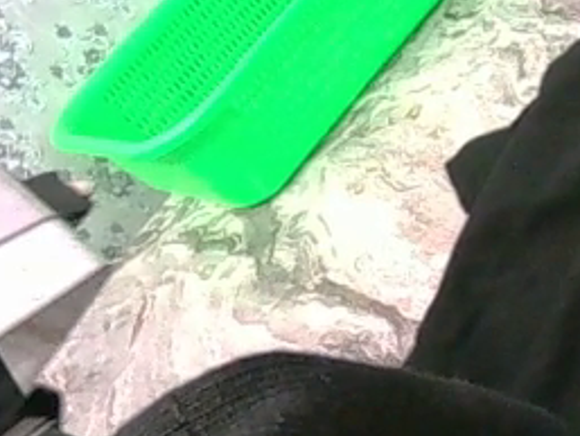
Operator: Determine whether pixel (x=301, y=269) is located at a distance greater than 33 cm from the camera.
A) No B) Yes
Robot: B) Yes
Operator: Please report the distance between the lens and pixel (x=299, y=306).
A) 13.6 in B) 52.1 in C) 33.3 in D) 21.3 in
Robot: D) 21.3 in
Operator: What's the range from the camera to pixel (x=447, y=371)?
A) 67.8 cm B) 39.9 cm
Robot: B) 39.9 cm
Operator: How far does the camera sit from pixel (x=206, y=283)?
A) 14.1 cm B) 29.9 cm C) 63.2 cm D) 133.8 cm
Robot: C) 63.2 cm
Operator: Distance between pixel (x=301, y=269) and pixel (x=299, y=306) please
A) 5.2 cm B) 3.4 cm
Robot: B) 3.4 cm
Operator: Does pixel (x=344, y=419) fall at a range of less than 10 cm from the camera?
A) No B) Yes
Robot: B) Yes
